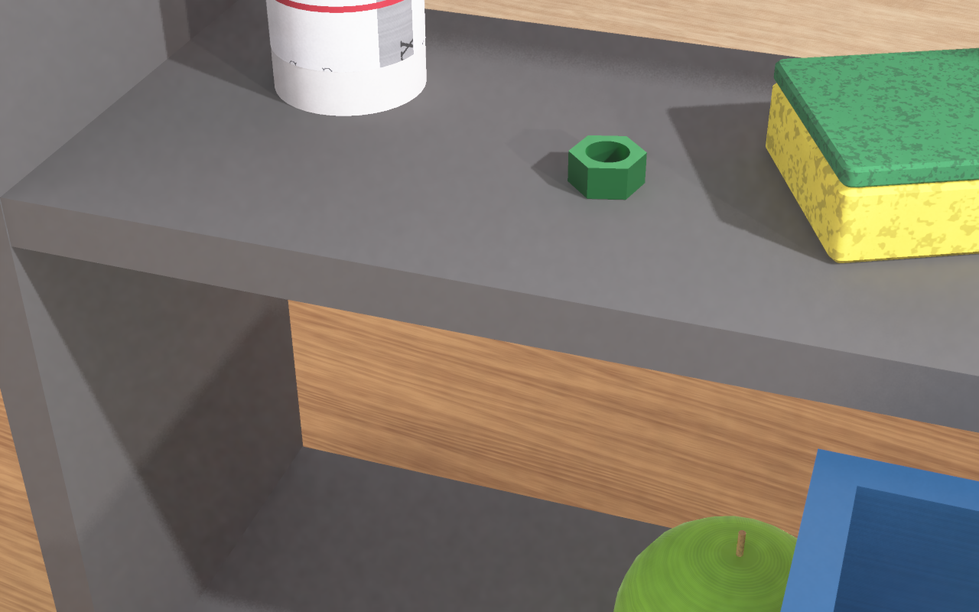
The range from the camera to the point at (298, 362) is 742 mm.
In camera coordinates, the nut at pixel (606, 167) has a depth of 399 mm.
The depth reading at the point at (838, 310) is 359 mm.
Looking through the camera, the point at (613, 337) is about 365 mm away.
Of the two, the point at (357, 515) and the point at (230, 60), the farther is the point at (357, 515).
